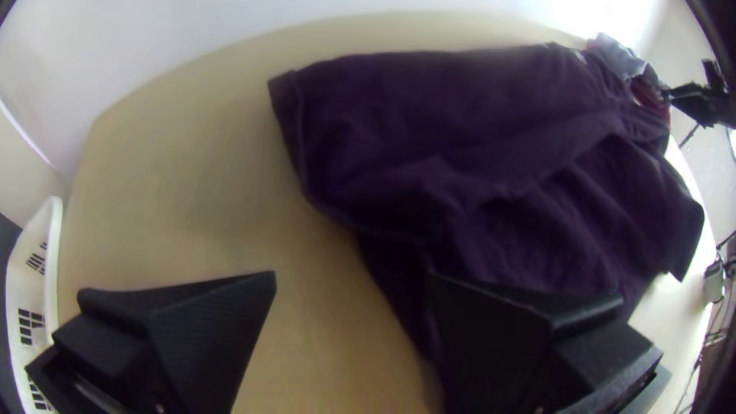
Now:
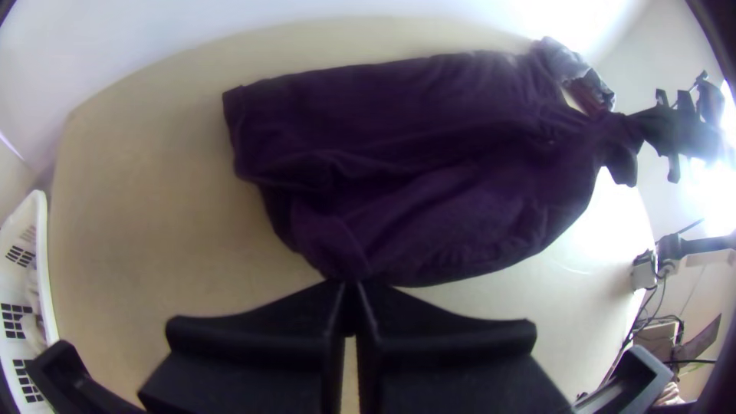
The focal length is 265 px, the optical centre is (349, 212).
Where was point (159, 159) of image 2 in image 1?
[189, 167]
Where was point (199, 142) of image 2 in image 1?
[241, 144]
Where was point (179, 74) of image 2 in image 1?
[217, 74]
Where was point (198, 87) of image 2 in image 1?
[240, 84]
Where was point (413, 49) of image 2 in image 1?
[482, 43]
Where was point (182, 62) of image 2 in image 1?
[221, 62]
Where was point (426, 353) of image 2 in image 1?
on the gripper
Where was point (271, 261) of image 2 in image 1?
[342, 304]
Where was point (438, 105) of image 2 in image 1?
[528, 98]
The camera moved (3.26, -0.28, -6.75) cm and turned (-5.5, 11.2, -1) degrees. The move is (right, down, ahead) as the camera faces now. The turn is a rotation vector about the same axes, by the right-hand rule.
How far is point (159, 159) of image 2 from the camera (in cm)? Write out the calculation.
Match in image 1: (189, 167)
Lens distortion: too large to triangulate
Estimated depth ≈ 23.2 cm
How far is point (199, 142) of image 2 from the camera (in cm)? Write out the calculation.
Match in image 1: (241, 144)
Lens distortion: too large to triangulate
Estimated depth ≈ 24.7 cm
